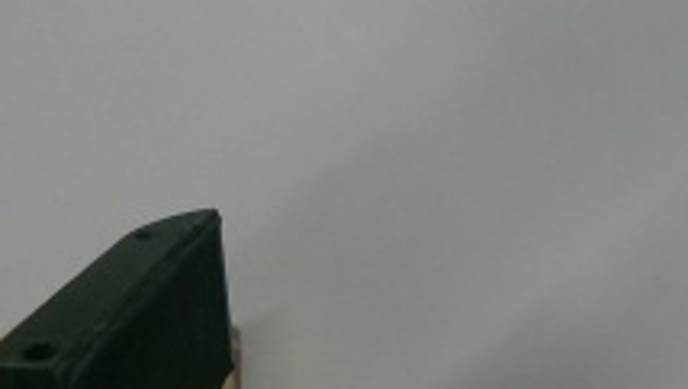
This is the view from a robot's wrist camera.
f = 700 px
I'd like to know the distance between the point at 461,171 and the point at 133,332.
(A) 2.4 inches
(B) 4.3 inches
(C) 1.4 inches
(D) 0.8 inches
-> B
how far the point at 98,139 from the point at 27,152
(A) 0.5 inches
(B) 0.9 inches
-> B
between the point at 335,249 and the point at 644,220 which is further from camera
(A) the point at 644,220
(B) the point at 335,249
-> B
